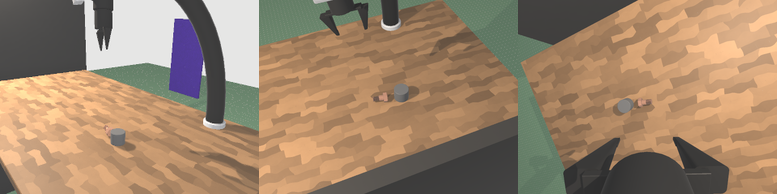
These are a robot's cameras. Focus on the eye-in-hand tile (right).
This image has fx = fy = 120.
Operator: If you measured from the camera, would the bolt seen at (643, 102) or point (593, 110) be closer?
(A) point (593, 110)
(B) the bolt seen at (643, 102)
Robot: (B) the bolt seen at (643, 102)
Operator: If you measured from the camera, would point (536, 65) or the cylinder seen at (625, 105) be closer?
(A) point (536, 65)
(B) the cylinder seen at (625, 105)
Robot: (B) the cylinder seen at (625, 105)
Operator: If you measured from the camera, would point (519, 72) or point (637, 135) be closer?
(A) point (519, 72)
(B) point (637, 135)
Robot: (B) point (637, 135)
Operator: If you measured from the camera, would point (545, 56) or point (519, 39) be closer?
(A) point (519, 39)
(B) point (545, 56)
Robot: (B) point (545, 56)
